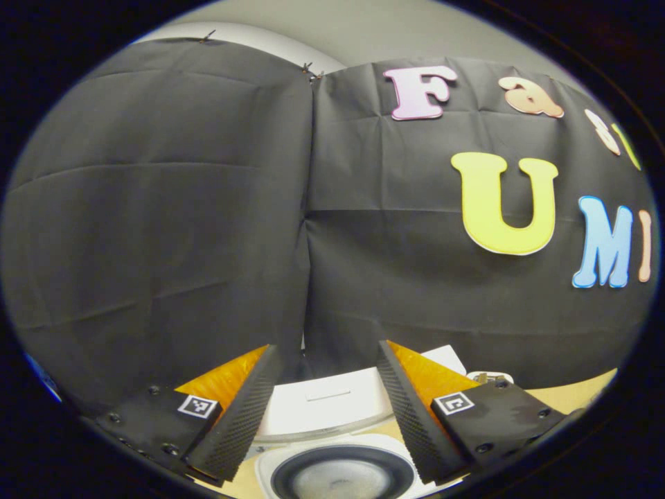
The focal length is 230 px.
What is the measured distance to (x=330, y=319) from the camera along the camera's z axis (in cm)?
79.5

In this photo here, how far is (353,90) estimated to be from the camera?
28.11 inches

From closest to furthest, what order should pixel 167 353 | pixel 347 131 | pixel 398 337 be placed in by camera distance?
pixel 167 353 < pixel 398 337 < pixel 347 131

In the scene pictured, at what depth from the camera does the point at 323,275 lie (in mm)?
803

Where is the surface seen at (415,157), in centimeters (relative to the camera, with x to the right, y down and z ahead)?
(26.4, -32.9, 60.9)

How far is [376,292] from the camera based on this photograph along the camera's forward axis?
694 millimetres

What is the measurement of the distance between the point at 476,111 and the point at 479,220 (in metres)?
0.424

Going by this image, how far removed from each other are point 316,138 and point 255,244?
0.560m

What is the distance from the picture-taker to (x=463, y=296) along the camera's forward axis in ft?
1.799

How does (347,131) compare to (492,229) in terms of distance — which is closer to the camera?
(492,229)

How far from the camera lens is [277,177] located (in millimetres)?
720

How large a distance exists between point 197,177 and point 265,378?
61.4cm

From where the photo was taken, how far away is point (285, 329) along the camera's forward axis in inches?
30.30

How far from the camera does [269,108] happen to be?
2.140 feet

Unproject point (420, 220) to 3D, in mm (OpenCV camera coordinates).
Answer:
(260, -99, 615)

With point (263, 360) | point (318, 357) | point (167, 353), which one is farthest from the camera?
point (318, 357)

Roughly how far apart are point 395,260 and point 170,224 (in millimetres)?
661

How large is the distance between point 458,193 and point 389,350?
1.929 ft

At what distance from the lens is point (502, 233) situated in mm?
476

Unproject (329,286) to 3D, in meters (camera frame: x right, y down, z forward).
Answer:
(-0.011, 0.152, 0.791)

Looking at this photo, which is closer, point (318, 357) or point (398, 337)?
point (398, 337)

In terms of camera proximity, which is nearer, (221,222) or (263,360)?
(263,360)

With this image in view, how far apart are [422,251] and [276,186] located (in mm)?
533
